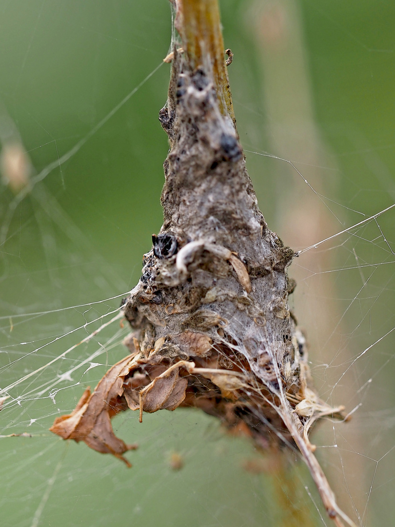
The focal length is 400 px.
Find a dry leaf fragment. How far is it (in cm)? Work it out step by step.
Location: (98, 415)
Edge pixels: (85, 442), (127, 355)
Size in pixels = √((127 − 85)² + (442 − 355)²) = 97 px
Actual size ≈ 1.3 cm
Distance from the camera = focal length × actual size ÷ size in pixels = 400 × 1.3 ÷ 97 = 5.4 cm
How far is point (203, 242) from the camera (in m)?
0.047
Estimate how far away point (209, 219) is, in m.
0.047
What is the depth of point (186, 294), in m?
0.050
